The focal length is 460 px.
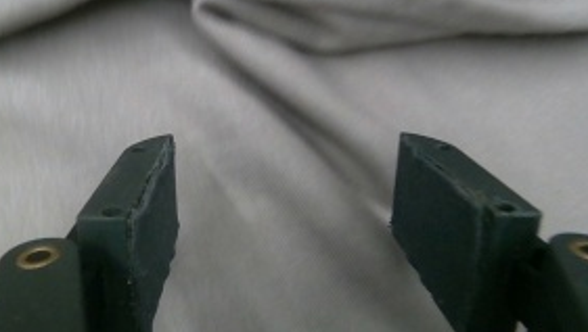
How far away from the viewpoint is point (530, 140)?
0.485 ft

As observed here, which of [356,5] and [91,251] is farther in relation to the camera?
[356,5]

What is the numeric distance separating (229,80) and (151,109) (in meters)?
0.026

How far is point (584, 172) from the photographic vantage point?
141mm

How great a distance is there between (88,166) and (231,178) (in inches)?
1.61

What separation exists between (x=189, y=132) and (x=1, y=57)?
0.071 metres

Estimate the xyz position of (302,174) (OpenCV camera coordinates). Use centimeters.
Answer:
(0.2, 0.2, 12.7)

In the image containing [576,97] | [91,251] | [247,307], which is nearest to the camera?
[91,251]

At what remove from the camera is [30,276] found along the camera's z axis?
2.33 inches

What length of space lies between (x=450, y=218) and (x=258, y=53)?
0.084 metres

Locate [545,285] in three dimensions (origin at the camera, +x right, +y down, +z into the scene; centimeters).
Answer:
(3.6, 1.7, 7.1)

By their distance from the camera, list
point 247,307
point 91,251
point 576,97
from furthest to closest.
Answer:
point 576,97 → point 247,307 → point 91,251

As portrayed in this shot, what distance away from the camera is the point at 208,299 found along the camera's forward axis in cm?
11.0

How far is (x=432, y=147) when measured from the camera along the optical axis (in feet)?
0.318

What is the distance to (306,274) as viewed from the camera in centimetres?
11.4

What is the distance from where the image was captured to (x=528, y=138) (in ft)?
0.486

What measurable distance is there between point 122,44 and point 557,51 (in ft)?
0.509

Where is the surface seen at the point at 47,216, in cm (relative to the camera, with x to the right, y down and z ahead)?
(-6.7, 1.4, 11.8)

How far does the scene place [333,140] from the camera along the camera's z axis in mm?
135

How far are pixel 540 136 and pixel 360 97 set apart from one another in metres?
0.057

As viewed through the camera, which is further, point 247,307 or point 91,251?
point 247,307

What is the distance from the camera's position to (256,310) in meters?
0.109

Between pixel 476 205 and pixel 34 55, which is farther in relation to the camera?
pixel 34 55
